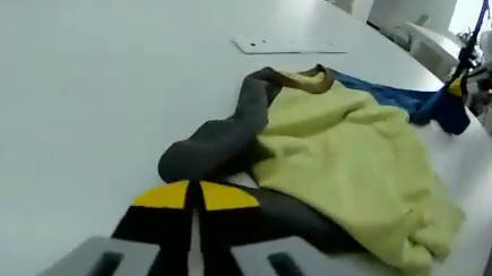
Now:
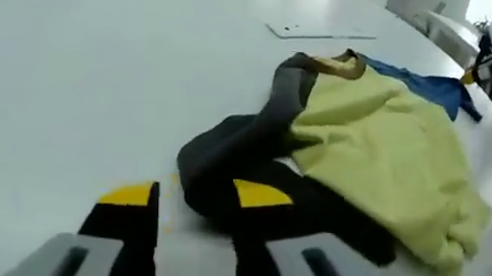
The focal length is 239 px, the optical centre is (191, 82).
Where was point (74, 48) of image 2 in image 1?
[53, 57]
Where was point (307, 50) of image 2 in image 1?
[273, 65]
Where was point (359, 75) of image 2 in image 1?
[325, 89]
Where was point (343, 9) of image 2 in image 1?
[318, 23]
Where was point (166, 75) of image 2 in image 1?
[136, 87]
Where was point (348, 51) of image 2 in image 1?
[318, 66]
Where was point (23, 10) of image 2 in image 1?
[7, 17]
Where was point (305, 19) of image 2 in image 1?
[278, 34]
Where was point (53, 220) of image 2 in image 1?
[30, 215]
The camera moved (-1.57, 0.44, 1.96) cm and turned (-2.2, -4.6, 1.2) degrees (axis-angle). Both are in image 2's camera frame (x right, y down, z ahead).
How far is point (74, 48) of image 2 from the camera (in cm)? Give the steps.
In image 1: (53, 57)
Lens distortion: too large to triangulate
Depth by eye ≈ 31.7 cm
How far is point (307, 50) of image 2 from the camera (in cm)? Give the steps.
In image 1: (273, 65)
Lens distortion: too large to triangulate
Depth by eye ≈ 34.7 cm
